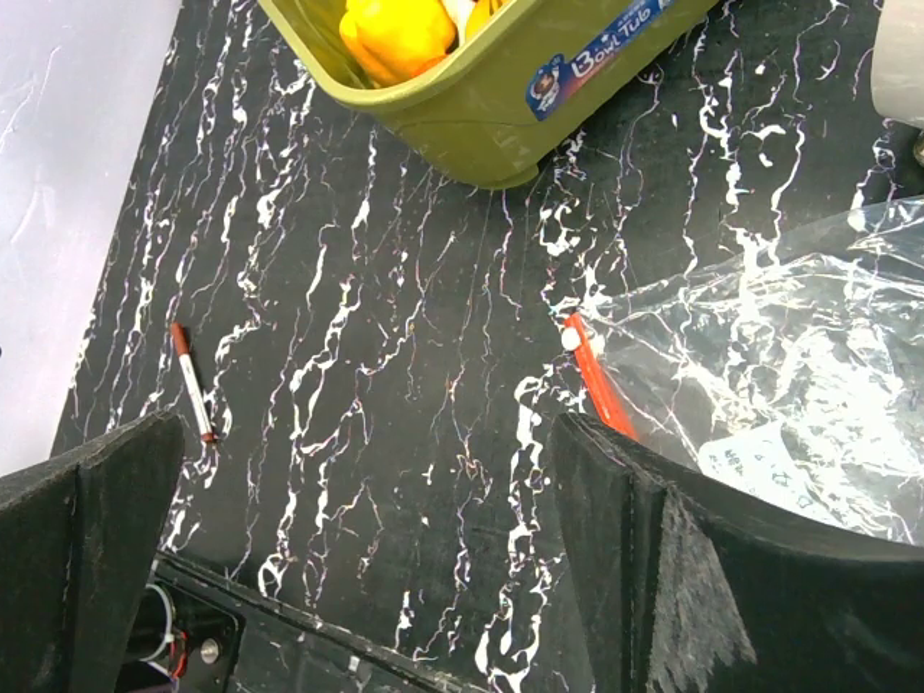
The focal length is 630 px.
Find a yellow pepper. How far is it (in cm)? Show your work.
Location: (399, 32)
Opposite edges: (345, 43), (451, 43)
Apparent size = 451 − 345 = 106 px
Physical size ≈ 8.5 cm
Distance = focal length × physical size / apparent size = 630 × 8.5 / 106 = 50.5 cm
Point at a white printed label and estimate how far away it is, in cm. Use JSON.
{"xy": [742, 461], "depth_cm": 36.8}
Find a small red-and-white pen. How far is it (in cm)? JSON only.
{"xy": [178, 331], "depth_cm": 65.3}
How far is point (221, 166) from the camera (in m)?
0.693
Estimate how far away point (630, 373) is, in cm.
41.4
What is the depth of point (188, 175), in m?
0.724
